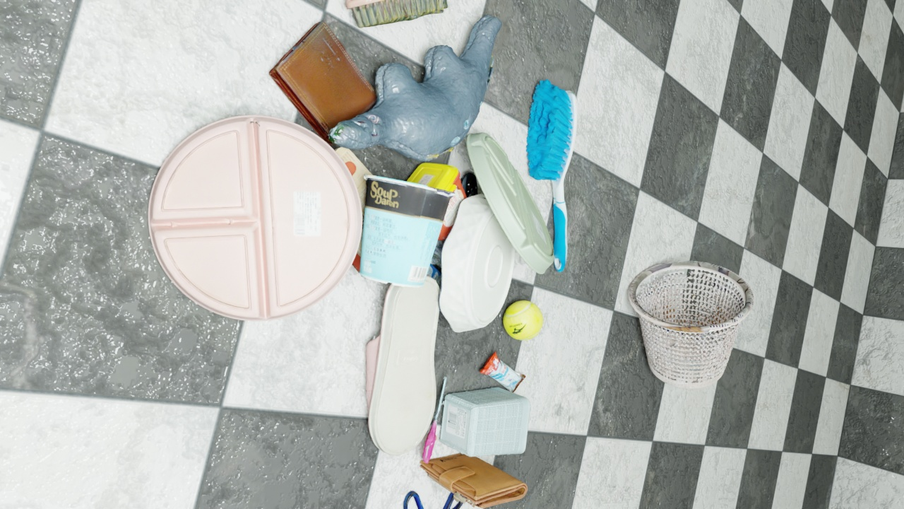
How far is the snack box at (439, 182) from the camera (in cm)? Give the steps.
Edge pixels: (417, 166), (451, 230)
Real size: about 10.1 cm
Size in the image = sqrt((451 - 417)^2 + (230 - 166)^2) = 72 px
Focal length: about 650 px
Depth = focal length * real size / size in the image = 650 * 10.1 / 72 = 91.2 cm
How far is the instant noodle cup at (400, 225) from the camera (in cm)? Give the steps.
Edge pixels: (411, 182), (392, 284)
Real size: about 12.3 cm
Size in the image = sqrt((411 - 392)^2 + (284 - 182)^2) = 104 px
Depth = focal length * real size / size in the image = 650 * 12.3 / 104 = 76.9 cm
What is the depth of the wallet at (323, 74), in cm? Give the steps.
Edge pixels: (302, 37), (363, 113)
Real size: about 12.1 cm
Size in the image = sqrt((363 - 302)^2 + (113 - 37)^2) = 97 px
Depth = focal length * real size / size in the image = 650 * 12.1 / 97 = 81.1 cm
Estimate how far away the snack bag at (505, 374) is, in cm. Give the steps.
Edge pixels: (486, 360), (518, 386)
Real size: about 6.8 cm
Size in the image = sqrt((518 - 486)^2 + (386 - 360)^2) = 41 px
Depth = focal length * real size / size in the image = 650 * 6.8 / 41 = 107.8 cm
